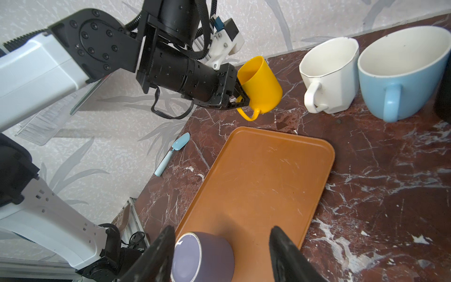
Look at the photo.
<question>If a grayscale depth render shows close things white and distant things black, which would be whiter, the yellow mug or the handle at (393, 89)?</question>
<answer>The handle.</answer>
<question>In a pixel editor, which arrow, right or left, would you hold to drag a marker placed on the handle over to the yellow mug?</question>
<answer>Left.</answer>
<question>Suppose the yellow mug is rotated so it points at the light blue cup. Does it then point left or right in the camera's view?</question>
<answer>Right.</answer>
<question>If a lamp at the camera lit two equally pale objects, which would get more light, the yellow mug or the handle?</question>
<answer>The handle.</answer>
